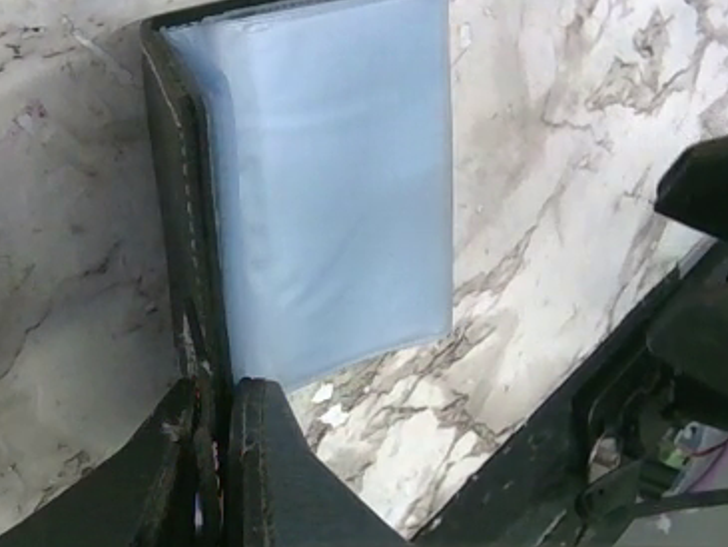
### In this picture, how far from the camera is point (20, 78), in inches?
It's 6.4 in away.

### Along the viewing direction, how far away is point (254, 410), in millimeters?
That's 125 mm.

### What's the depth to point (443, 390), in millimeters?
Looks like 309 mm.

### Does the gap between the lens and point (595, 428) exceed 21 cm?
Yep.

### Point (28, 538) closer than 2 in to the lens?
Nope.

